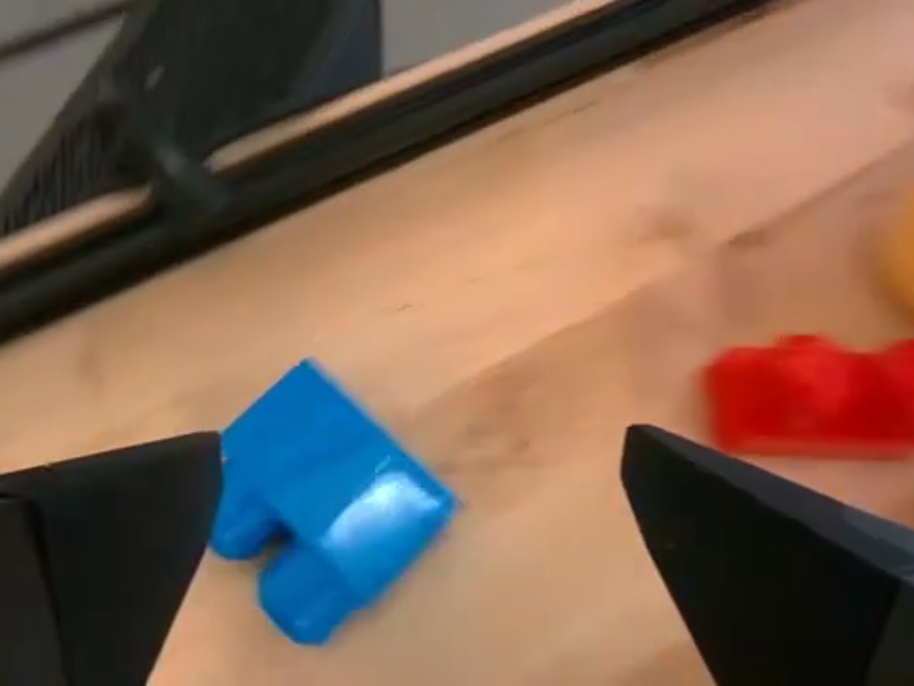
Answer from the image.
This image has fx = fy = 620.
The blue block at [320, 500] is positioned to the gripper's left.
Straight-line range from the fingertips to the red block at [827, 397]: one hundred forty-three millimetres.
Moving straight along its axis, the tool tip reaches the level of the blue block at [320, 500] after forty-eight millimetres.
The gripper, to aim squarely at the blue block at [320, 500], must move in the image down.
